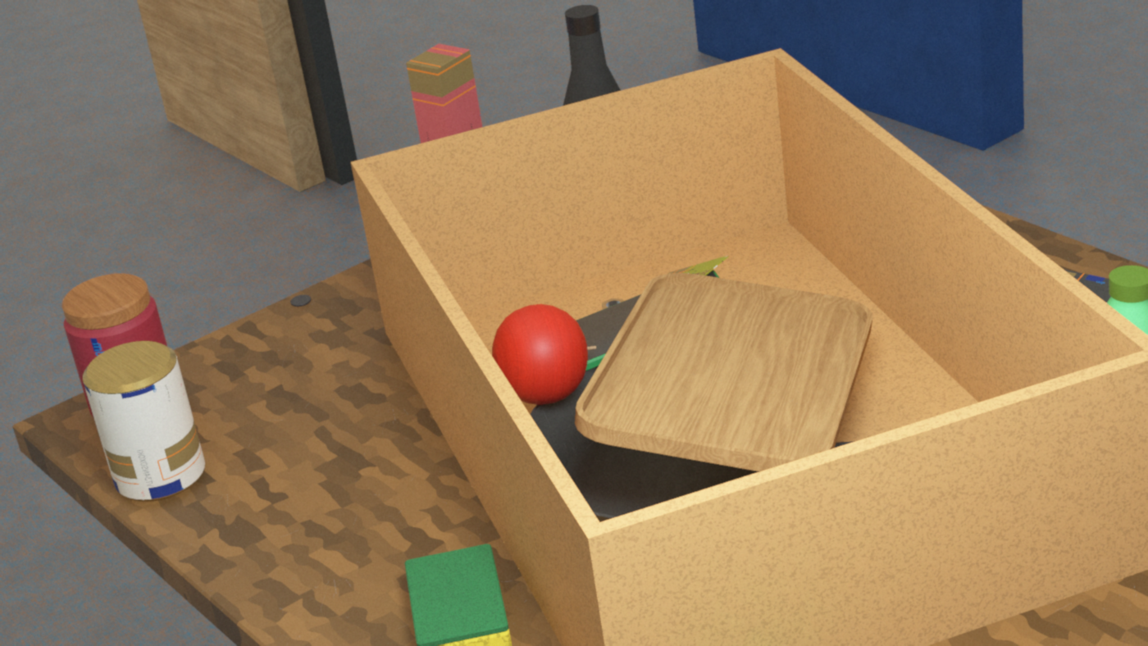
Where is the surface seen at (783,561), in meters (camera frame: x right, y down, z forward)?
(0.131, 0.149, 1.239)

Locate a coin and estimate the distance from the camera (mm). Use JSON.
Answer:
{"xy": [300, 300], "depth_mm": 1834}

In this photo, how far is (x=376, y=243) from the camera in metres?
1.67

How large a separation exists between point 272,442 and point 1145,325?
0.70 metres

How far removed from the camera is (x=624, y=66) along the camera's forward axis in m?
4.20

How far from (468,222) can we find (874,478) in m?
0.60

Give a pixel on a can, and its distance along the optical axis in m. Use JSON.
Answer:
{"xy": [144, 420], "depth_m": 1.540}

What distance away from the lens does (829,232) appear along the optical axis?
1.75 metres

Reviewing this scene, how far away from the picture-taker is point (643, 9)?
4461mm

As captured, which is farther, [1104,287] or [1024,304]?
[1104,287]

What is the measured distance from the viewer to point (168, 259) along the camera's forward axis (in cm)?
369.3

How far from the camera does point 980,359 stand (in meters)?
1.52

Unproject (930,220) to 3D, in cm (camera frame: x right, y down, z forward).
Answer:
(27.7, -7.9, 153.8)

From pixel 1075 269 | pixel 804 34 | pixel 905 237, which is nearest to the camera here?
pixel 905 237

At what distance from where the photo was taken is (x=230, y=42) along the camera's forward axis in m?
3.83

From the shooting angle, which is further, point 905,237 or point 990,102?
point 990,102

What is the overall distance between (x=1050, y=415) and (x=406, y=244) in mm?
528

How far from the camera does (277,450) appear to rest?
5.323 ft

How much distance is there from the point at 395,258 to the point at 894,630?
0.52 m
